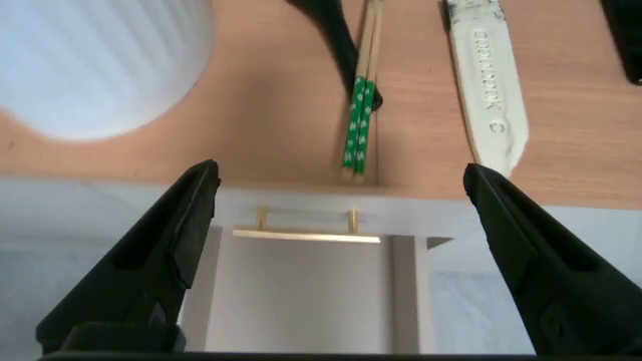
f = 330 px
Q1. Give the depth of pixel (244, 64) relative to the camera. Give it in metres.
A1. 0.237 metres or so.

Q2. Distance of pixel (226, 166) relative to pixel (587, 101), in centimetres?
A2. My estimate is 26.7 centimetres.

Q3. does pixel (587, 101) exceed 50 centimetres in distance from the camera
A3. no

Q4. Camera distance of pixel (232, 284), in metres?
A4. It's about 0.563 metres away.

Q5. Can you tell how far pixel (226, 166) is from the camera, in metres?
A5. The depth is 0.209 metres.

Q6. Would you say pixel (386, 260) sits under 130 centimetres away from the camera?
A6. yes

